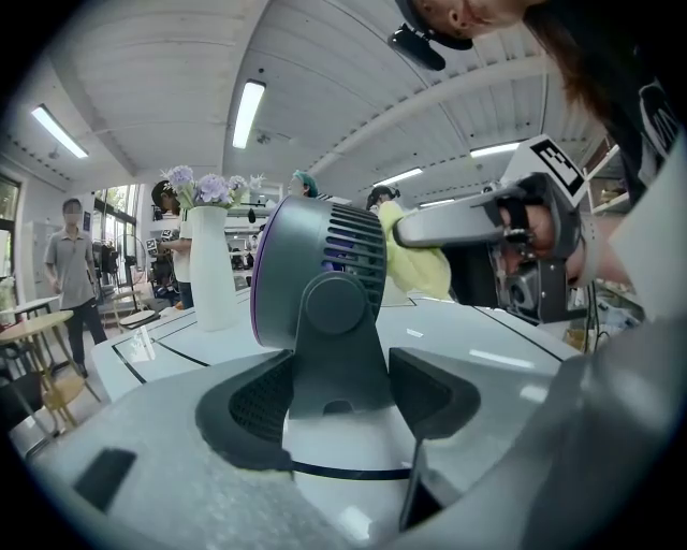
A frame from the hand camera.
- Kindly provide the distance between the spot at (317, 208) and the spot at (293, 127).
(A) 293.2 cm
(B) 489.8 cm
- (A)
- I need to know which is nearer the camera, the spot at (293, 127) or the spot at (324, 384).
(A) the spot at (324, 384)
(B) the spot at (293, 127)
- (A)
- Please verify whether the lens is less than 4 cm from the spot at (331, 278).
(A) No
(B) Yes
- (A)
